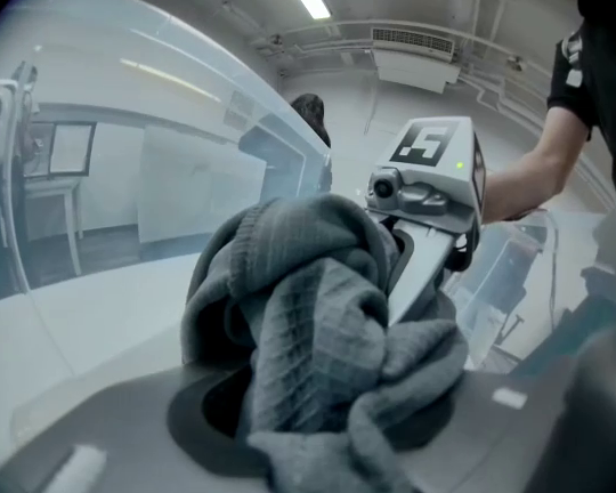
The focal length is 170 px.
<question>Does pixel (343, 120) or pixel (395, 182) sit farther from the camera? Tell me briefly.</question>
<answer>That's pixel (343, 120).</answer>
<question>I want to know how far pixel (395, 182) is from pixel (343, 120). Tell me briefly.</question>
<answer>It's about 2.85 m.</answer>
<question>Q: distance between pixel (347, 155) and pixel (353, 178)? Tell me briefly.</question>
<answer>I'd say 0.35 m.</answer>
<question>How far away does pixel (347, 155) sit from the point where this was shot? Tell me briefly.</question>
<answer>Looks like 2.33 m.</answer>
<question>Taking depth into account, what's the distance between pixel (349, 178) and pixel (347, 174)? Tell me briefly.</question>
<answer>Straight line: 0.08 m.</answer>
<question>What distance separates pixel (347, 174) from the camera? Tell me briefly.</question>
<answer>I'd estimate 2.37 m.</answer>
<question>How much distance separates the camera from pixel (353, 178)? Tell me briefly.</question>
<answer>It's roughly 2.35 m from the lens.</answer>
